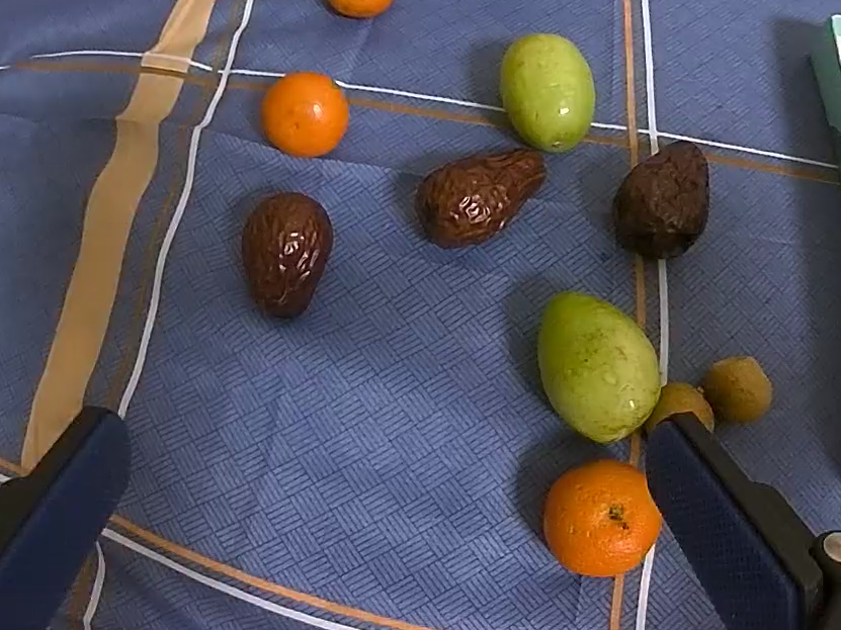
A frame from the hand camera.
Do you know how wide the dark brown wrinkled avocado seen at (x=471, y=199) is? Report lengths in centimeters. 3 centimeters
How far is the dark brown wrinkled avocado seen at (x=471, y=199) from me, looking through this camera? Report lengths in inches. 9 inches
